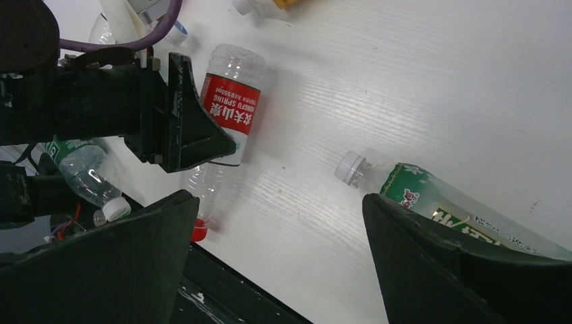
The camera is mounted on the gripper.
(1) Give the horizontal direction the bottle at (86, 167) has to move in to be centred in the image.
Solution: right
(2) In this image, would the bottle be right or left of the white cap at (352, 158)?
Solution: left
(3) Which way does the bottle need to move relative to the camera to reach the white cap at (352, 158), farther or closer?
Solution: closer
